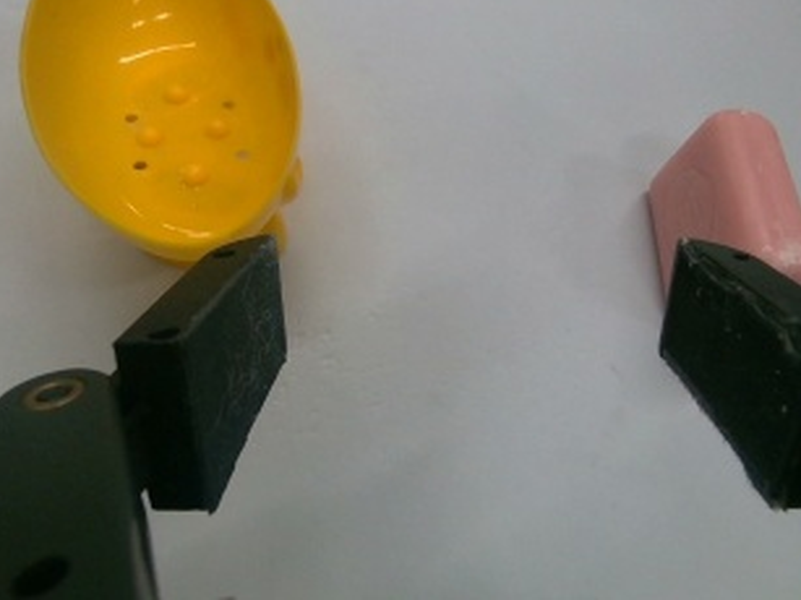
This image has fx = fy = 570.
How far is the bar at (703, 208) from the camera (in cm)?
21.9
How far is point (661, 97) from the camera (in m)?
0.298
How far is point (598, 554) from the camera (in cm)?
17.6
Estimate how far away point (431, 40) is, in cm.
27.8
